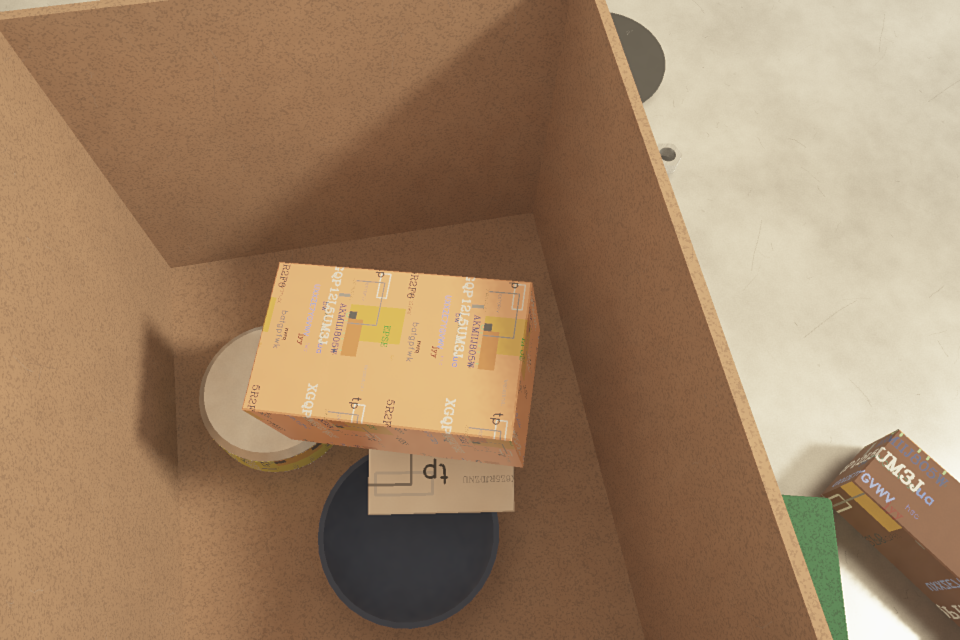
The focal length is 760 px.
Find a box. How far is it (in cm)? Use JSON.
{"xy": [398, 362], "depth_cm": 33.7}
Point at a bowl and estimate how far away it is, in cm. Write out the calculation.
Pixel: (402, 556)
Edges: (321, 516), (481, 588)
Apparent span = √((481 − 321)² + (588 − 516)²) = 175 px
Real span ≈ 9.6 cm
Distance = focal length × real span / apparent span = 760 × 9.6 / 175 = 41.7 cm
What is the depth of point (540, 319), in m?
0.505
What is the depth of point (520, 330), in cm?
33.5
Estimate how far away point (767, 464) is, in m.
0.248
